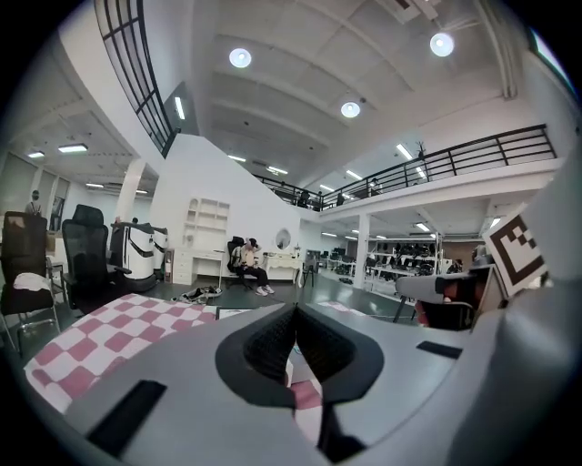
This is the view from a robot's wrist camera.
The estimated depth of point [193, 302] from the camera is 1.61 metres.
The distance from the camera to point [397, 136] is 3.15 metres.
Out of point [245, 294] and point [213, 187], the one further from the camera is point [213, 187].
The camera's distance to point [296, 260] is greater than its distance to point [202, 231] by 0.67 metres.
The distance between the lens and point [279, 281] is 3.78 metres.
